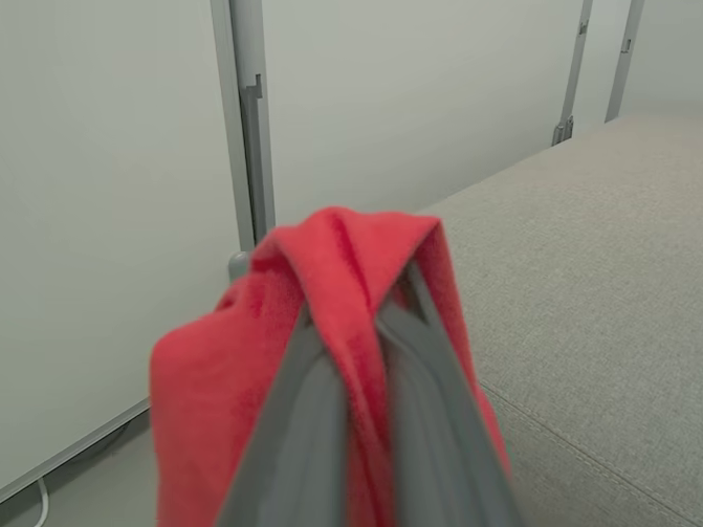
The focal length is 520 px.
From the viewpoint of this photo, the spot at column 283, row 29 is 0.697 m away.
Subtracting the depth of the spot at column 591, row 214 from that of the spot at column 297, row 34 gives 0.098 m.
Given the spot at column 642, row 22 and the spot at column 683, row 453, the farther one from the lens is the spot at column 642, row 22.
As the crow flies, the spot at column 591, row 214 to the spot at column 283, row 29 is 0.483 m.
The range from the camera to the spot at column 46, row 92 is 0.525 m.
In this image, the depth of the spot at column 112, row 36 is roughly 0.547 m.
